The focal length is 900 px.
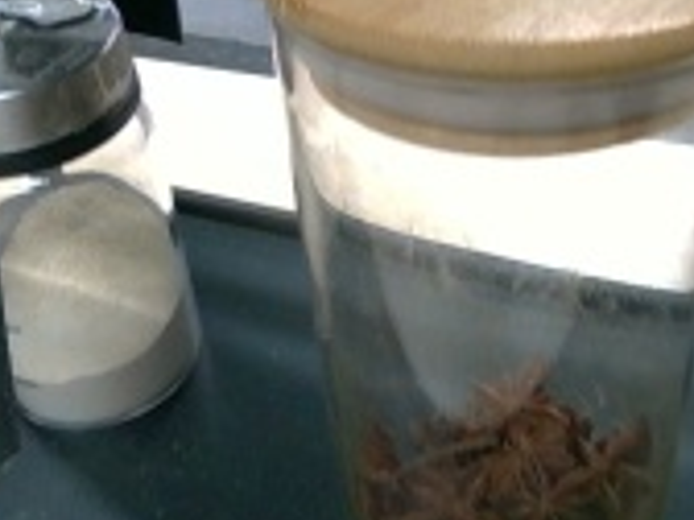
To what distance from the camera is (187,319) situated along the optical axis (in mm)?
260

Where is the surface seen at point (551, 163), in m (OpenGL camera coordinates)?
(0.023, 0.011, -0.099)

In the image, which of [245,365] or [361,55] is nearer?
[361,55]

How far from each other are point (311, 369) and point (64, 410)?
2.74 inches

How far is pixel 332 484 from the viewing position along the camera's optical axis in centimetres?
23.5

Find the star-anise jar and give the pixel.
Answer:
[530,278]

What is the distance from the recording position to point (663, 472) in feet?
0.508

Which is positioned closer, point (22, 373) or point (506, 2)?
point (506, 2)

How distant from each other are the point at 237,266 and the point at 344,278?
178mm

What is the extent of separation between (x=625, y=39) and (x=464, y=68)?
0.016 m

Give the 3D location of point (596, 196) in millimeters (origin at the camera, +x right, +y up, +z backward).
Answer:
(29, 8, -104)

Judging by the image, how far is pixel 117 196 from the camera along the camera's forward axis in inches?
8.39

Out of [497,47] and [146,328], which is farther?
[146,328]

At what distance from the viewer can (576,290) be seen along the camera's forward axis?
115 millimetres

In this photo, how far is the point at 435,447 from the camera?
14.0cm

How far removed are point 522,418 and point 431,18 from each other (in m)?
0.065

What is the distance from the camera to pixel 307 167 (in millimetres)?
118

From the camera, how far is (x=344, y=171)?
110 millimetres
